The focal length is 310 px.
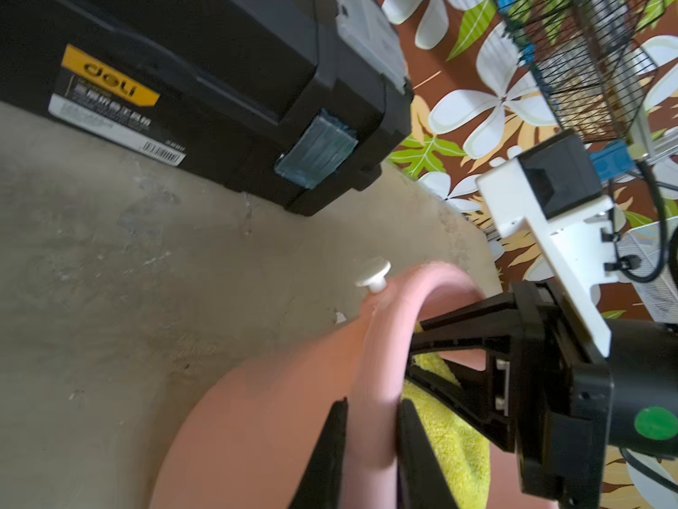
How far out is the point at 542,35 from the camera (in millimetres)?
426

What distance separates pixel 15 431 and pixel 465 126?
26.41 inches

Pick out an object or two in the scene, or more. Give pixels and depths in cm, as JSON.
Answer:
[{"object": "yellow cloth", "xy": [456, 440], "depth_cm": 19.6}, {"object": "black-and-yellow toolbox", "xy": [177, 69], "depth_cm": 21.4}]

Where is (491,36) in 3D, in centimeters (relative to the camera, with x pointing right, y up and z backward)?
(23.9, 31.9, -44.6)

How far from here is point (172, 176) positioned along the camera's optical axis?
12.05 inches

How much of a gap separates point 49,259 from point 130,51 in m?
0.14

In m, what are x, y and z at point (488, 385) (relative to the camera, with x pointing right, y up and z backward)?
(0.081, -0.066, -0.159)

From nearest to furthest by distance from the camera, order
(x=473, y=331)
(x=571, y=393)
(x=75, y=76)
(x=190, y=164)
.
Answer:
1. (x=571, y=393)
2. (x=473, y=331)
3. (x=75, y=76)
4. (x=190, y=164)

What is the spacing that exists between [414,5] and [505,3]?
0.557 ft

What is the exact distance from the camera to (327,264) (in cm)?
39.0

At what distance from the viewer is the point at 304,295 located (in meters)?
0.35

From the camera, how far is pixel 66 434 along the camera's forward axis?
0.20 metres

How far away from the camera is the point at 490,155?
64.9 centimetres

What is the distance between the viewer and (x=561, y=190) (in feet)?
0.40

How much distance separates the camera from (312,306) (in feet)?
1.16

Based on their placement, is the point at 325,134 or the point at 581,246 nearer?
the point at 581,246

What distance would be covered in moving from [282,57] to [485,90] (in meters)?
0.46

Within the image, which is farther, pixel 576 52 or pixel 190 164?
pixel 576 52
